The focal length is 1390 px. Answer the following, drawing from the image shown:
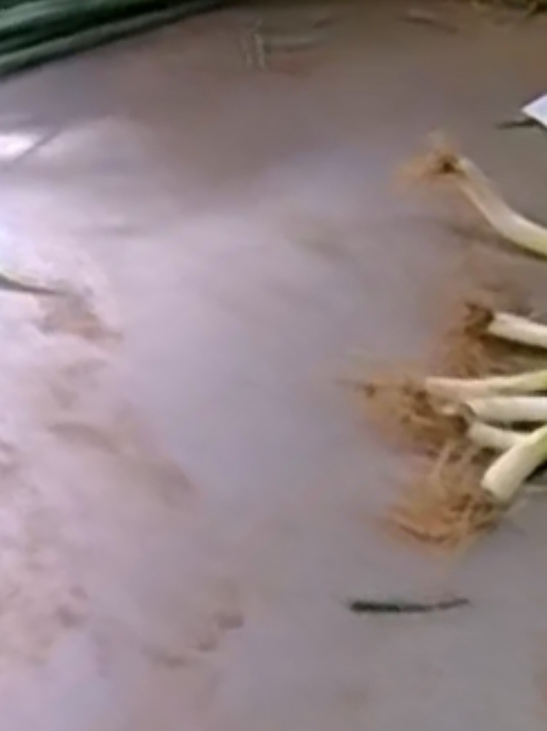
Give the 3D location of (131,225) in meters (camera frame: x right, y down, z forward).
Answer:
(-0.094, -0.093, 0.915)

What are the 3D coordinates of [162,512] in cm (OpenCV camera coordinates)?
(-6.1, 8.0, 76.5)

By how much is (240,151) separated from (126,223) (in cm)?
9.3

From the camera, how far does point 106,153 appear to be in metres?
0.95

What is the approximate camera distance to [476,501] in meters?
0.75

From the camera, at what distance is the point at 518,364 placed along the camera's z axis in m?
0.80

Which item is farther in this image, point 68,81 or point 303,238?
point 68,81

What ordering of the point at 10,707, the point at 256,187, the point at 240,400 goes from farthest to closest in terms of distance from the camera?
the point at 256,187
the point at 240,400
the point at 10,707

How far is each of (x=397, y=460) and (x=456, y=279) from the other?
13.5 cm

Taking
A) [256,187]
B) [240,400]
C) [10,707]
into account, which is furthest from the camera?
[256,187]

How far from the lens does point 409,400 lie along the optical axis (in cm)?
78.5

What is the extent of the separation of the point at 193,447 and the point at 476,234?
0.22 m

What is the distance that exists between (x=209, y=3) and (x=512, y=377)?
15.13 inches

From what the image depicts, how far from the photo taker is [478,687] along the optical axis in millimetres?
705

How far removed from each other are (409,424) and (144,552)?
6.36 inches

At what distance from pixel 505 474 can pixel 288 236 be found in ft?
0.76

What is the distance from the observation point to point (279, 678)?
71.7 cm

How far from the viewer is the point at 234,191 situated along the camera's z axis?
3.022 feet

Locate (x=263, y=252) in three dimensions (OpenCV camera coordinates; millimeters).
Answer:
(-6, -73, 886)

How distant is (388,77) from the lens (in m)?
0.95

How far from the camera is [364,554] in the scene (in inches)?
29.15

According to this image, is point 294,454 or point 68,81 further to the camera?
point 68,81
